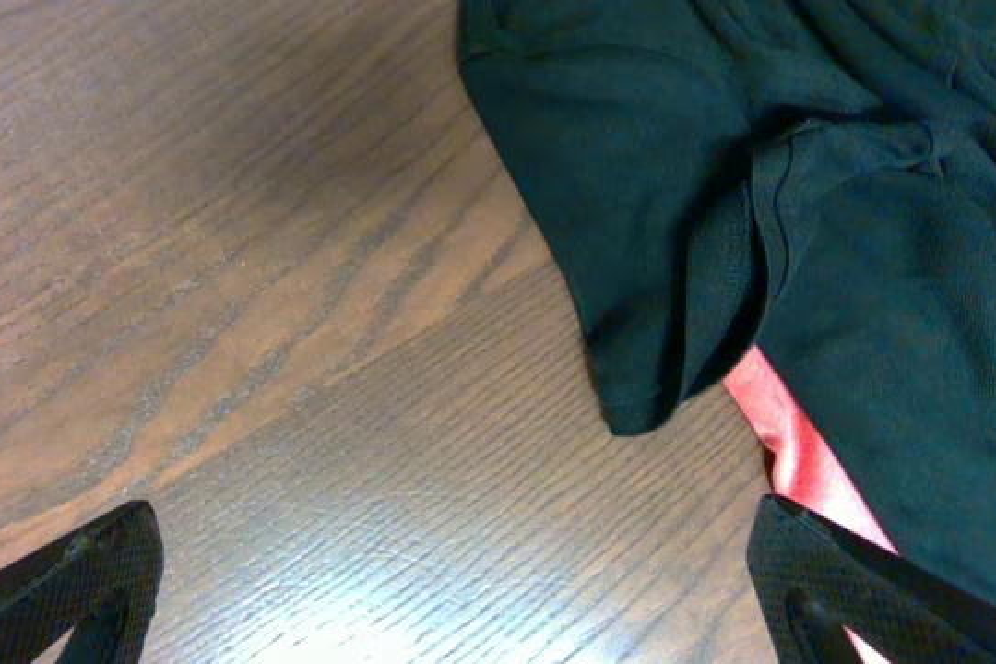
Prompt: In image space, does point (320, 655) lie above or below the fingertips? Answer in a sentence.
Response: Point (320, 655) appears below the fingertips in the image.

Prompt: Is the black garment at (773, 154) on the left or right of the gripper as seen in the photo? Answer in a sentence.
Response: Aligning the TCP with the black garment at (773, 154) requires a shift to the right.

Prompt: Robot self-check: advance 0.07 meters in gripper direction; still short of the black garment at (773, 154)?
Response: yes

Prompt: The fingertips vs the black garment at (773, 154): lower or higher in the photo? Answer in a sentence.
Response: In the photo, the fingertips appear lower than the black garment at (773, 154).

